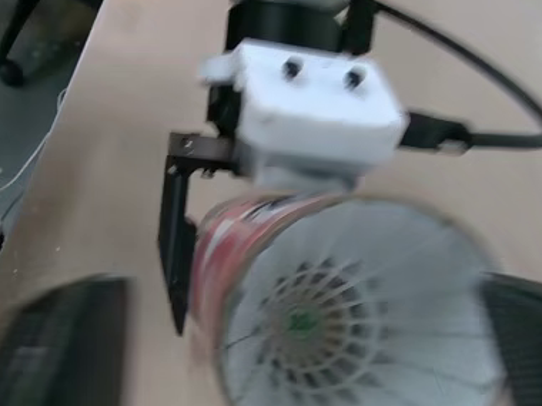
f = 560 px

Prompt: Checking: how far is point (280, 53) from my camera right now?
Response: around 19.1 centimeters

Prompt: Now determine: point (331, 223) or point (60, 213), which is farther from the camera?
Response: point (60, 213)

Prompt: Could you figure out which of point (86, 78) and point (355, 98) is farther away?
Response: point (86, 78)

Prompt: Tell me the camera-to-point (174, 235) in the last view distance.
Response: around 23.0 centimeters

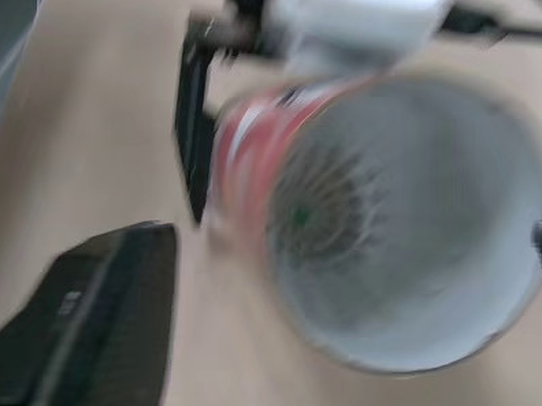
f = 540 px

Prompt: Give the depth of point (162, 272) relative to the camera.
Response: around 9.0 centimeters

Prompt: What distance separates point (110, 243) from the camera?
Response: around 7.9 centimeters

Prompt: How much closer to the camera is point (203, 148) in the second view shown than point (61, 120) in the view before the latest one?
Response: 12.4 centimeters

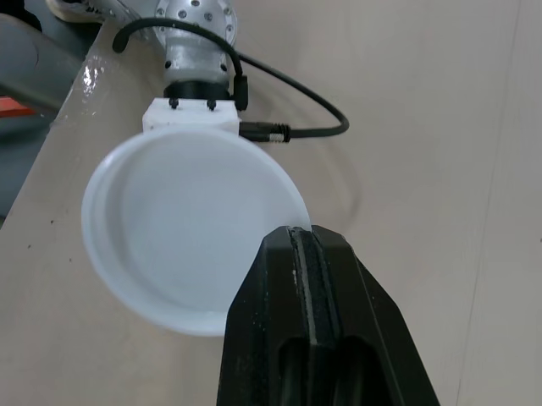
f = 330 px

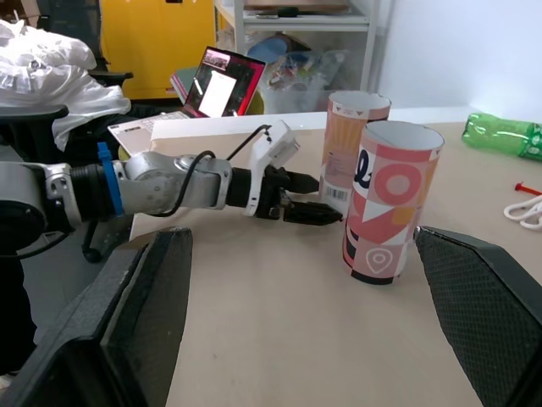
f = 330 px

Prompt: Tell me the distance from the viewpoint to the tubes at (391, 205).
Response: around 29.1 centimeters

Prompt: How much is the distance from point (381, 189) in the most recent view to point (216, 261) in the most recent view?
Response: around 18.6 centimeters

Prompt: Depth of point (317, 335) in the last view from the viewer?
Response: around 28.6 centimeters

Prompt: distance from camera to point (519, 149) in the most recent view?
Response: around 60.6 centimeters

